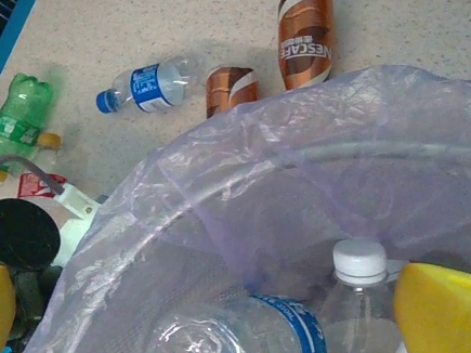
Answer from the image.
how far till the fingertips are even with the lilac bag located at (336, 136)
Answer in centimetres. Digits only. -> 6.2
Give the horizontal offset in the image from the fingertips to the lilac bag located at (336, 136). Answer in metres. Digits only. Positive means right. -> 0.046
